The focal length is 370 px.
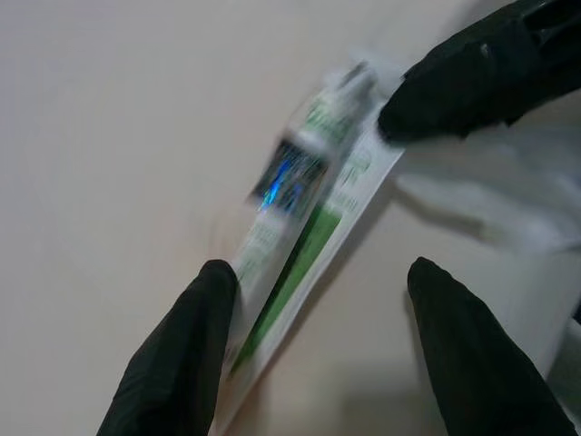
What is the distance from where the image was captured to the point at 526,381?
64 mm

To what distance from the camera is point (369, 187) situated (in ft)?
0.371

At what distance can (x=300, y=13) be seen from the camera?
0.665ft

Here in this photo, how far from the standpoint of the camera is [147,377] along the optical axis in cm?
6.3

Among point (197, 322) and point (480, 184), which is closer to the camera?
point (197, 322)

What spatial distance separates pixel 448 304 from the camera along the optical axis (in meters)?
0.082

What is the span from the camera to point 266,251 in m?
0.106

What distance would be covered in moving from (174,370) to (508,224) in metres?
0.108

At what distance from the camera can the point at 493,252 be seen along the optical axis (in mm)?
122

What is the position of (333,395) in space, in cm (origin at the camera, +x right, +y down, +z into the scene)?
(1.3, 5.8, 11.9)

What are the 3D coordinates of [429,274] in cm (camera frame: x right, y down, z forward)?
(3.5, 1.5, 9.6)

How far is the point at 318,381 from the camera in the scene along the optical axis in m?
0.121

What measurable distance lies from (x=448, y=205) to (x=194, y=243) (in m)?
0.093

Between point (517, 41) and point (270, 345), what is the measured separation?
10.8 cm

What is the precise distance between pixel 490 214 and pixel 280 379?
84mm

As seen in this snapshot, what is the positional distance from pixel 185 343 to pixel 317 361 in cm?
6.2

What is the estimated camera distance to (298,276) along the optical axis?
112 millimetres

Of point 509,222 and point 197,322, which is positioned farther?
point 509,222

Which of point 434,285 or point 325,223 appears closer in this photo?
point 434,285

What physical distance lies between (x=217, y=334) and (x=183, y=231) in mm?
78

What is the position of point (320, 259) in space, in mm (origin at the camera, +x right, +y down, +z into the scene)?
(8, 13, 113)
